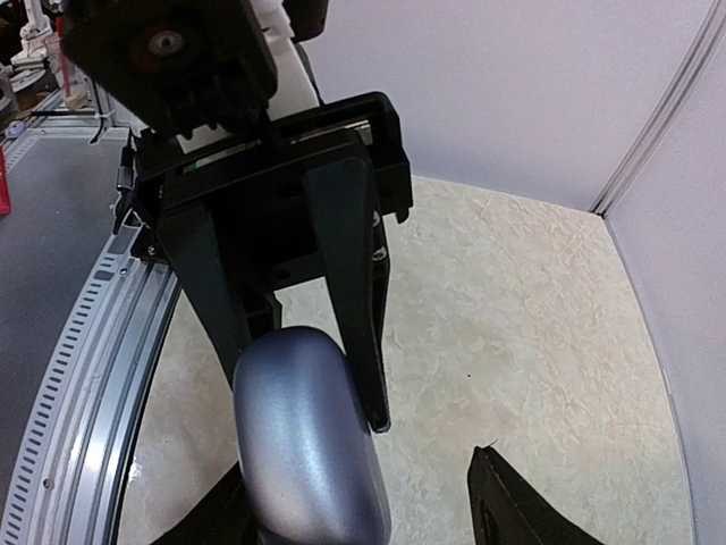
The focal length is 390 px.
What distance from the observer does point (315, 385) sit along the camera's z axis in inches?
3.26

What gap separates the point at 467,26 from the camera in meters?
0.478

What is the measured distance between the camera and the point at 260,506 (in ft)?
0.233

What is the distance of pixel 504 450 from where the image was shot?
0.377 m

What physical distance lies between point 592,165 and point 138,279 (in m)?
0.796

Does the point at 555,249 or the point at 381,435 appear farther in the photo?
the point at 555,249

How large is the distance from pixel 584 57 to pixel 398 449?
62.4cm

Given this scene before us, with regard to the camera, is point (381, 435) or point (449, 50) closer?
point (381, 435)

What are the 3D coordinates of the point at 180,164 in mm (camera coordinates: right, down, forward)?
(-65, -38, 124)

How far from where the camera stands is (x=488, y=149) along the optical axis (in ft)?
2.145

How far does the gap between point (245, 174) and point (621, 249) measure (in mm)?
745

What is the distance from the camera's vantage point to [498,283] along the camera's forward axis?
525mm

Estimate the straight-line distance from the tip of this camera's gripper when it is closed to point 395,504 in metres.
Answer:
0.294

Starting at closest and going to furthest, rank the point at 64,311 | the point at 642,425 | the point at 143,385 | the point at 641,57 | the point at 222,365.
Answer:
the point at 222,365, the point at 143,385, the point at 64,311, the point at 642,425, the point at 641,57

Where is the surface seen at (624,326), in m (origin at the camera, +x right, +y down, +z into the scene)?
(0.411, 0.088, 0.514)

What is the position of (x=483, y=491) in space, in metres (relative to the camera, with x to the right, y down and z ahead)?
(0.029, 0.053, 0.080)

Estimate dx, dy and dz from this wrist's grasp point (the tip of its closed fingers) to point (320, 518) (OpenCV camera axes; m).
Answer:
(-0.010, -0.002, -0.025)

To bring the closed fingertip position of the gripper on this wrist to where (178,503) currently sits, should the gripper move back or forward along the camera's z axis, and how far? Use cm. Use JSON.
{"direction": "forward", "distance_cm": 19.8}

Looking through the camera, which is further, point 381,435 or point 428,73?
point 428,73

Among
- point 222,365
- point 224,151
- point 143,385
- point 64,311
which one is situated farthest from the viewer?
point 64,311

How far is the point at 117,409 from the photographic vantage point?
332 mm

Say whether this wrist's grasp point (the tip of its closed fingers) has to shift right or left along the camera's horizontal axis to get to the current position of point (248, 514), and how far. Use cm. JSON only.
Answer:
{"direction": "left", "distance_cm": 2.7}

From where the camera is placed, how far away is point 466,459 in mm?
366

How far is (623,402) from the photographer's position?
43.2 cm

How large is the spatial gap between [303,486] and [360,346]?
0.133 ft

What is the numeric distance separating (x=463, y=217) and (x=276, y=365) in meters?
0.553

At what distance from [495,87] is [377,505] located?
2.064 feet
